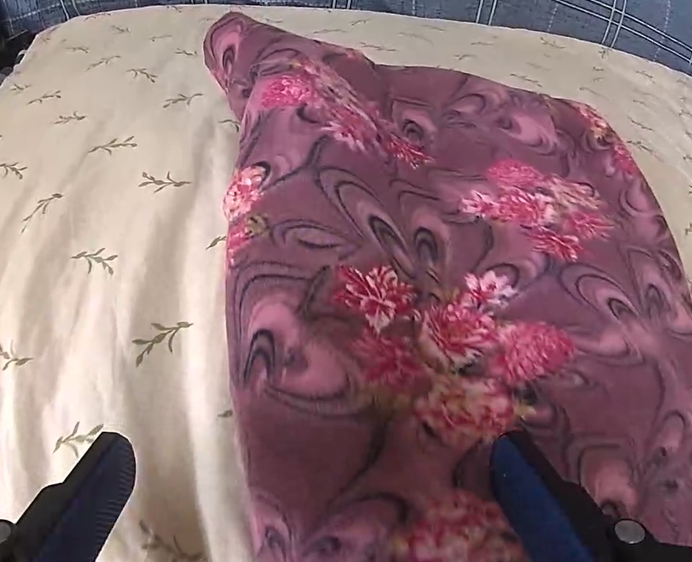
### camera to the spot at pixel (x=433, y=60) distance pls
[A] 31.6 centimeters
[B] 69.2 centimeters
[A]

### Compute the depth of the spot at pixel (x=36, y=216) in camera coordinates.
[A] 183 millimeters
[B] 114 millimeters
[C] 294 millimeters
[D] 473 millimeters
[A]

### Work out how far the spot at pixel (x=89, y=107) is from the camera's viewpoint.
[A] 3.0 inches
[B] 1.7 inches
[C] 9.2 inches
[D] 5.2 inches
[C]

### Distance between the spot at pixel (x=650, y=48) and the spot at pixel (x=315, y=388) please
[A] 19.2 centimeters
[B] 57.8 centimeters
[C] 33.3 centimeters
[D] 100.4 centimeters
[B]

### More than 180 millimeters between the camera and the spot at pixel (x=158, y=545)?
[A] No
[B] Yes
[A]

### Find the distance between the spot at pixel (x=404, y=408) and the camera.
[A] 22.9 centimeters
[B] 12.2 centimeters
[B]

